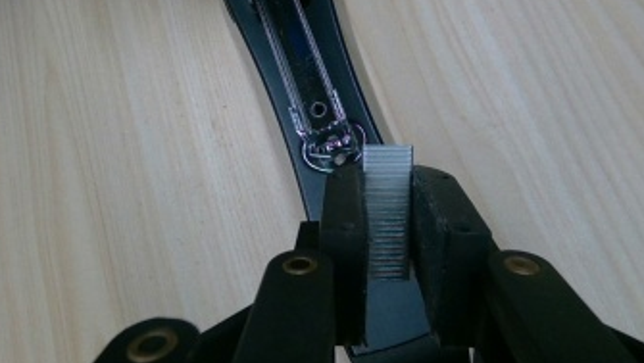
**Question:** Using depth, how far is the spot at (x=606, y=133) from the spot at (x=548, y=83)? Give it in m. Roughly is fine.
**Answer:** 0.03 m

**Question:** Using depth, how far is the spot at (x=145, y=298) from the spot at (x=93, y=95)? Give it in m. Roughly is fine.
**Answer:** 0.11 m

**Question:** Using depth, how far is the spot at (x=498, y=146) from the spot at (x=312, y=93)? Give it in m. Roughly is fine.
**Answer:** 0.09 m

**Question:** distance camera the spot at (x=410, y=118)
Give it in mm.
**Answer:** 192 mm

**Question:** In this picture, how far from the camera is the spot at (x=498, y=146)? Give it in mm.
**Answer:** 183 mm

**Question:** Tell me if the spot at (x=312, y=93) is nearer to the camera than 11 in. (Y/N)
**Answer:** Y

